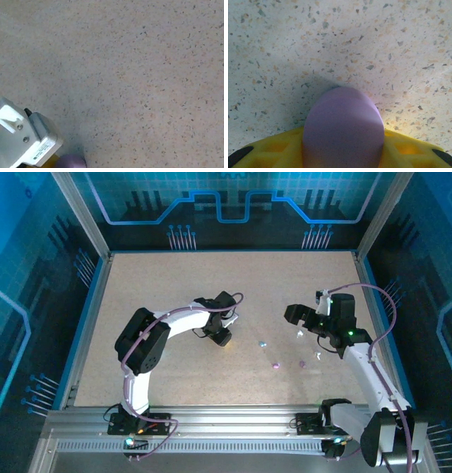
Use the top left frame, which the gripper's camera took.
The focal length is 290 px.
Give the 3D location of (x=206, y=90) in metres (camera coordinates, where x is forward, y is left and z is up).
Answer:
(0.276, -0.094, -0.006)

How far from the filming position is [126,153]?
0.325m

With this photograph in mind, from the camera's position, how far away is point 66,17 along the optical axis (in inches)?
20.03

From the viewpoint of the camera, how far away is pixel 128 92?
35.2 cm

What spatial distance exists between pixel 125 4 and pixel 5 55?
34.0 cm

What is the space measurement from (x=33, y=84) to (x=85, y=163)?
20.9 centimetres

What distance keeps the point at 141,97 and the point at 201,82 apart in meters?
0.079

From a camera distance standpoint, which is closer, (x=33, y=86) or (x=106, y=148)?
(x=106, y=148)

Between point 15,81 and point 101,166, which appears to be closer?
point 101,166

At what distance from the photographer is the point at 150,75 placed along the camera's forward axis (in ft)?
1.099

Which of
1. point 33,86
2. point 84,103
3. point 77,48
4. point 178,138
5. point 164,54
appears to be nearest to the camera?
point 178,138

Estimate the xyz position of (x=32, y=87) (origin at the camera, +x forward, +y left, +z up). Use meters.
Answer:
(0.521, 0.138, -0.007)

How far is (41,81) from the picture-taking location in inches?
19.88

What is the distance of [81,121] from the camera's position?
40.0 cm

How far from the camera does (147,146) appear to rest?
0.307 metres

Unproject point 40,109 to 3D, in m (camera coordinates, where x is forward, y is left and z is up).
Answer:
(0.482, 0.115, -0.042)

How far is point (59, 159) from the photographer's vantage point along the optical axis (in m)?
0.372

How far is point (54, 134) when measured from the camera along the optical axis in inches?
11.38

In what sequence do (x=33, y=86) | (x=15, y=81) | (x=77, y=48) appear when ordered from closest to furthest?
(x=77, y=48), (x=33, y=86), (x=15, y=81)

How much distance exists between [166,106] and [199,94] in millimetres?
40

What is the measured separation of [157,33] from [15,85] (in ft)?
1.093

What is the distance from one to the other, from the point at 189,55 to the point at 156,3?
9.6cm

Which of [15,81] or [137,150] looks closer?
[137,150]
